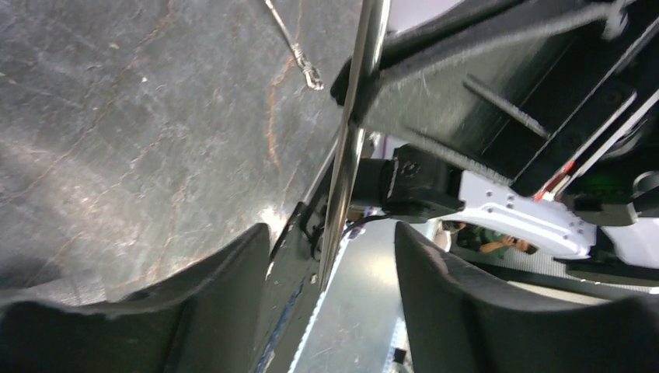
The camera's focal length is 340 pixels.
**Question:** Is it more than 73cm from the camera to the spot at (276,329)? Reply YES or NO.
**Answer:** NO

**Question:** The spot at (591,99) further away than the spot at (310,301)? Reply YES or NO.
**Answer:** NO

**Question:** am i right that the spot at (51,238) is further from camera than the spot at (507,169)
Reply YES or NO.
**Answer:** YES

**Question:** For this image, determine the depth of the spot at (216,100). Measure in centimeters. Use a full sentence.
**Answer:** Along the camera's viewing axis, the spot at (216,100) is 26.7cm out.

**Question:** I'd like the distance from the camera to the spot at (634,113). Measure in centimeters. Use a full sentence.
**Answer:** Looking through the camera, the spot at (634,113) is about 11.7cm away.

